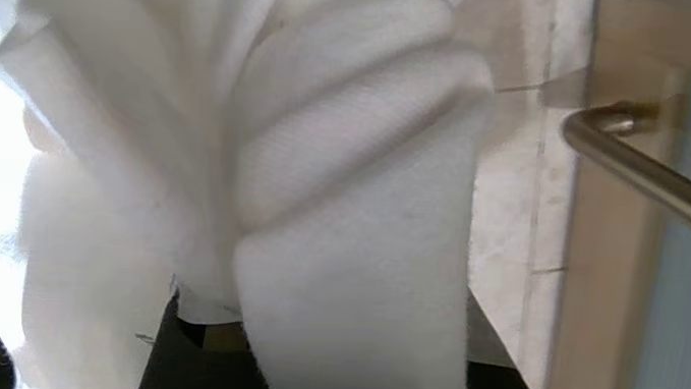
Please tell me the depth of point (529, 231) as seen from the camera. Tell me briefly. In this image, the depth of point (529, 231) is roughly 0.692 m.
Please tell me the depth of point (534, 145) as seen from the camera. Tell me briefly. In this image, the depth of point (534, 145) is roughly 0.649 m.
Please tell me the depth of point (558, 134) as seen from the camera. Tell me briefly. In this image, the depth of point (558, 134) is roughly 0.651 m.
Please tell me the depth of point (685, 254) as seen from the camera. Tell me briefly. In this image, the depth of point (685, 254) is roughly 0.561 m.
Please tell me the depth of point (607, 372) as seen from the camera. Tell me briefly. In this image, the depth of point (607, 372) is roughly 0.678 m.
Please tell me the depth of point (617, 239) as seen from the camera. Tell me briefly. In this image, the depth of point (617, 239) is roughly 0.636 m.
